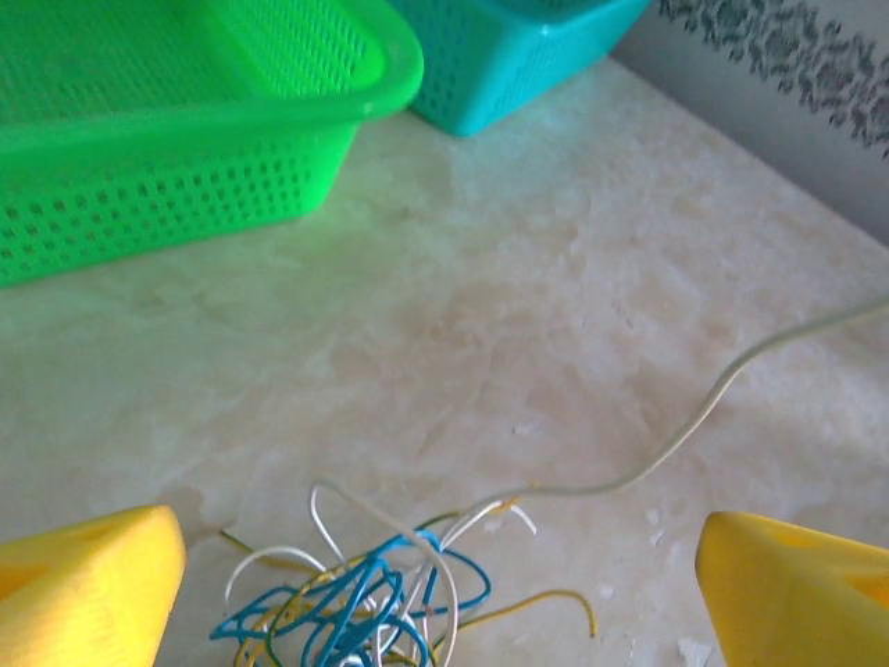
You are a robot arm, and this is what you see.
Please say which way the green basket near (164, 121) must be moved horizontally for it to be centred in this photo.
1. left
2. right
Answer:
2. right
Would the fingers be to the left of the pale blue basket near (495, 54) in this picture?
1. No
2. Yes
Answer:
2. Yes
The pale blue basket near (495, 54) stays put; to reach it, must the green basket near (164, 121) move farther from the camera or closer to it?
1. farther
2. closer
Answer:
1. farther
In this image, which way should the gripper move vertically to get closer to the pale blue basket near (495, 54)? Choose up or down.
1. down
2. up
Answer:
2. up
